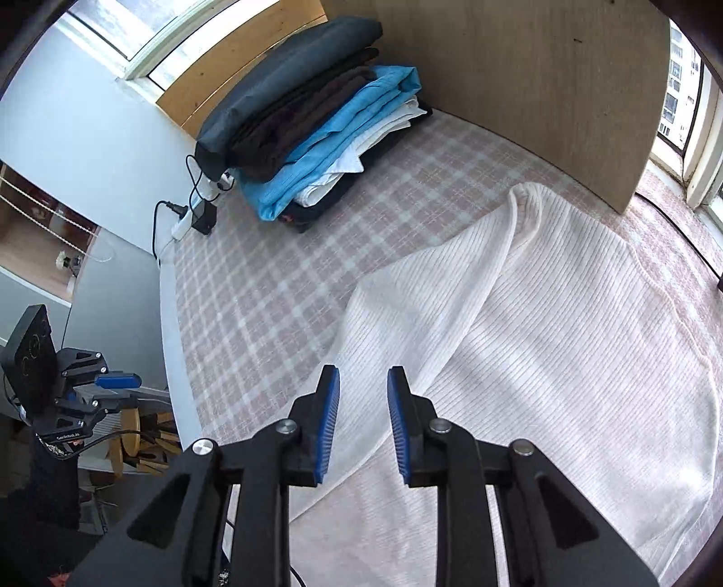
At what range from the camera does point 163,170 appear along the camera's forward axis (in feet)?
1.588

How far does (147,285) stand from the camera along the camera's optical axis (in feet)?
2.006

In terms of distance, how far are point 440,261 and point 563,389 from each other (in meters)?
0.154

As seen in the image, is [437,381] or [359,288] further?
[359,288]

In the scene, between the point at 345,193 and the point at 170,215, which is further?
the point at 170,215

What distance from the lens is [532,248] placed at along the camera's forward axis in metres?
0.208

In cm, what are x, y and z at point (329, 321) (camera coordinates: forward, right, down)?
(27.5, -3.2, 2.2)

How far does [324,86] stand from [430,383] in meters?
0.323

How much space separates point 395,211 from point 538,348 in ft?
0.649

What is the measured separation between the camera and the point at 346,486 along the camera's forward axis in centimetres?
20.4

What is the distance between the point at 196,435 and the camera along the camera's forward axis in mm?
310

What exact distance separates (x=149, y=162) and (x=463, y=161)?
2.131 ft

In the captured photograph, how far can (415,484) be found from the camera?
0.064 m

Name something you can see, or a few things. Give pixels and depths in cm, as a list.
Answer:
- sweater [542, 339]: 18.1 cm

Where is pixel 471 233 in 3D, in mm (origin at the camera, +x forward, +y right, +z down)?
(238, 101, -61)

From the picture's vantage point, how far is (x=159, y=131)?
1.359ft

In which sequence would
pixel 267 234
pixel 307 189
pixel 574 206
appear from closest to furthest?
pixel 574 206, pixel 307 189, pixel 267 234

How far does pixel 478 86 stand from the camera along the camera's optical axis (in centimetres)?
24.0
